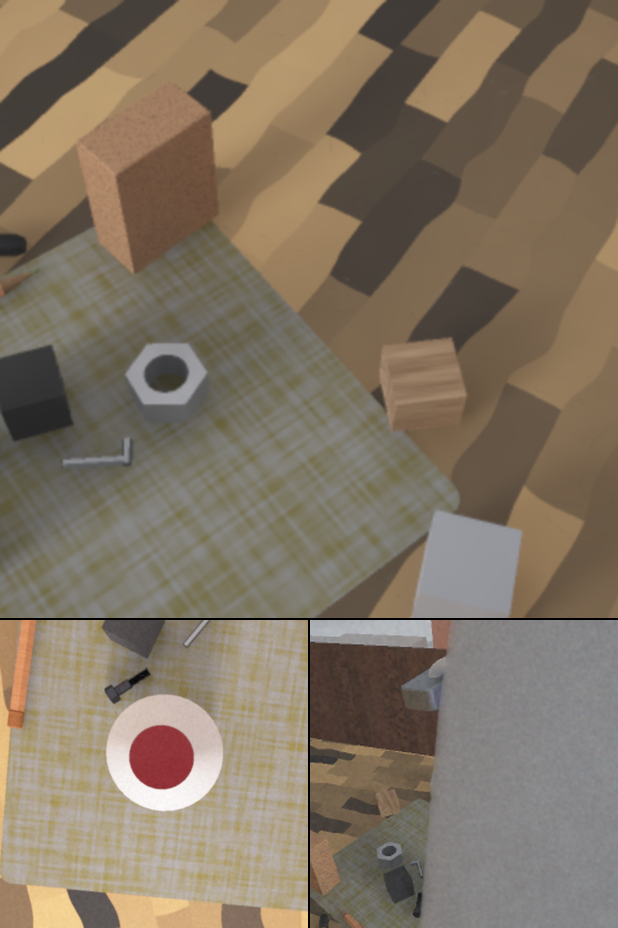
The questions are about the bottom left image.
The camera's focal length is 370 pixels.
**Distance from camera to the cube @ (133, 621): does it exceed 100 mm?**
Yes

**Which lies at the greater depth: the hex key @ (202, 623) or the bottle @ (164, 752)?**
The hex key lies farther out.

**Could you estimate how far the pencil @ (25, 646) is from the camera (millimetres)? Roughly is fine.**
Estimated at 303 mm.

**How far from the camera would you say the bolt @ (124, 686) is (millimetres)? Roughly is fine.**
301 mm or so.

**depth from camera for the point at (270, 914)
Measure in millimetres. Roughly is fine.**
Maybe 322 mm.

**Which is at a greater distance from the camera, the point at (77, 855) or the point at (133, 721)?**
The more distant is the point at (77, 855).

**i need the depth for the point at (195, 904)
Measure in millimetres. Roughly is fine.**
Depth: 325 mm.

